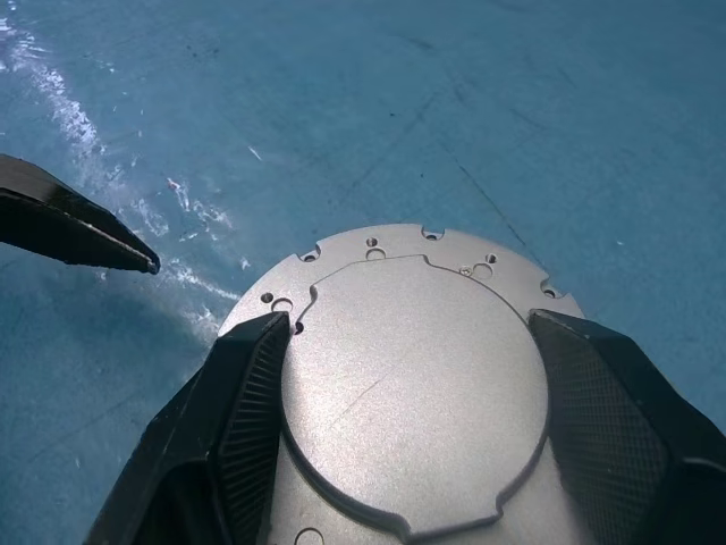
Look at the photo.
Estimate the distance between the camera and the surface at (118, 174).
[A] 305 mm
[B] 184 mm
B
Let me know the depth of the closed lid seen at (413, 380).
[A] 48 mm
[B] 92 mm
B
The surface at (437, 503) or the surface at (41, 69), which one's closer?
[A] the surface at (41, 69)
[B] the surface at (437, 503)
B
